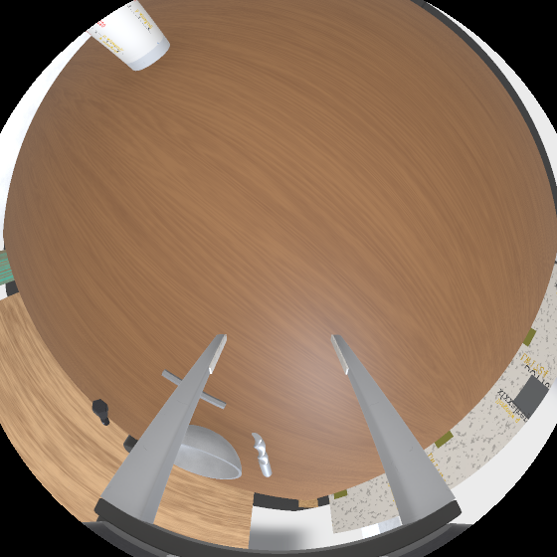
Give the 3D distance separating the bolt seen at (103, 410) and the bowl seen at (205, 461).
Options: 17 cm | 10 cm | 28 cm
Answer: 17 cm
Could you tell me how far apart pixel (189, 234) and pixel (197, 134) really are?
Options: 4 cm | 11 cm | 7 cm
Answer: 7 cm
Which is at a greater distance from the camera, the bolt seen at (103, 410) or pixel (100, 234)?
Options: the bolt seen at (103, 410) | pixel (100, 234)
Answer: the bolt seen at (103, 410)
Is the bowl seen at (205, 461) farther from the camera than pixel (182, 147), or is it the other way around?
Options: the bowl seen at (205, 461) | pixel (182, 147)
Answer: the bowl seen at (205, 461)
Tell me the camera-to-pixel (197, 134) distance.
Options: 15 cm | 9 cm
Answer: 9 cm
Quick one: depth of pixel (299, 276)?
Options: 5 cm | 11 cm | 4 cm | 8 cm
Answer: 11 cm
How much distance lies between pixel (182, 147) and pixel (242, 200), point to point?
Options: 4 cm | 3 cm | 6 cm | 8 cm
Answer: 6 cm
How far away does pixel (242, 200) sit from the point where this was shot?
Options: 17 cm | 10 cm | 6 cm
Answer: 10 cm
